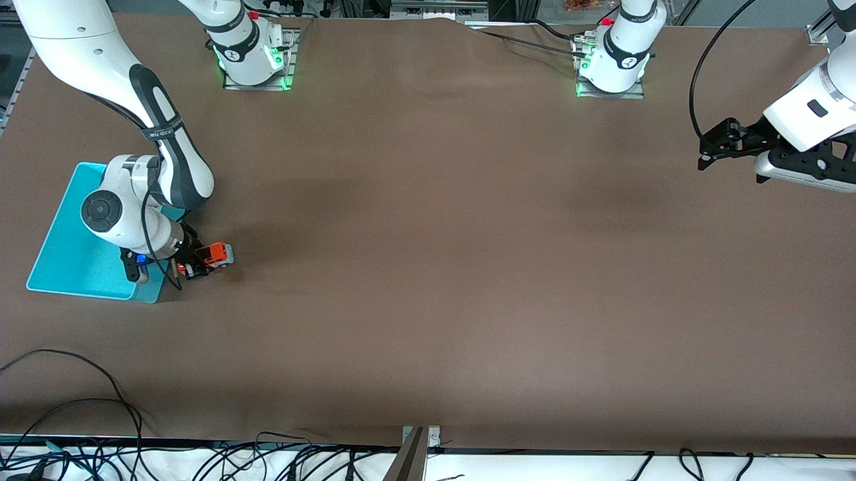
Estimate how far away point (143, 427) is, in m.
0.960
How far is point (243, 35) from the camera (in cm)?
111.6
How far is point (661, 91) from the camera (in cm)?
124.8
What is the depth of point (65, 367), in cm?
101.2
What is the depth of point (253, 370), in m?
1.003
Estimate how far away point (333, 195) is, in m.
1.149
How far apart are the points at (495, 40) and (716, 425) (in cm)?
113.2
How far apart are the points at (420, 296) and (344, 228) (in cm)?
26.5
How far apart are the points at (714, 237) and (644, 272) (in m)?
0.213
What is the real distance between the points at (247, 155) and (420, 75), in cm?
53.6
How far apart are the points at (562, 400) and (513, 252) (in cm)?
36.1
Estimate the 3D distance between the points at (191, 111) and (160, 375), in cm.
70.9
